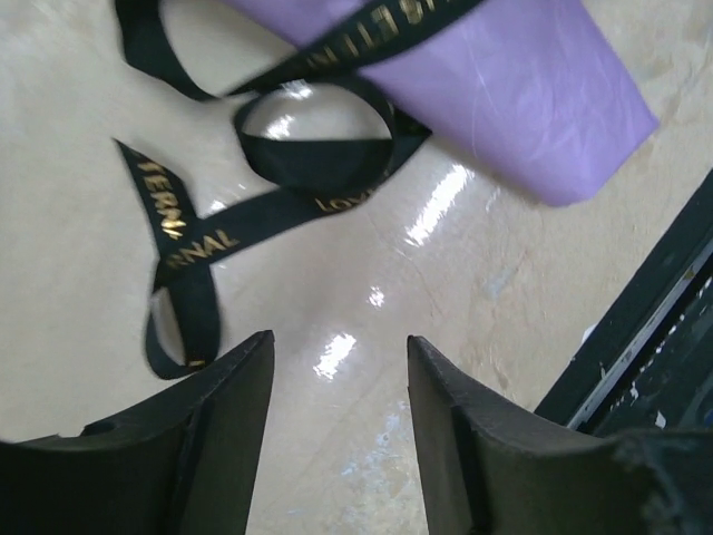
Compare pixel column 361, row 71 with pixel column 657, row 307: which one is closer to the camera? pixel column 361, row 71
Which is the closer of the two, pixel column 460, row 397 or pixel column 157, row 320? pixel column 460, row 397
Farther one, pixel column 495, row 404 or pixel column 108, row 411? pixel column 108, row 411
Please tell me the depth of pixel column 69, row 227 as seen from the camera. roughly 214 millimetres
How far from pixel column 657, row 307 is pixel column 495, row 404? roughly 229 millimetres
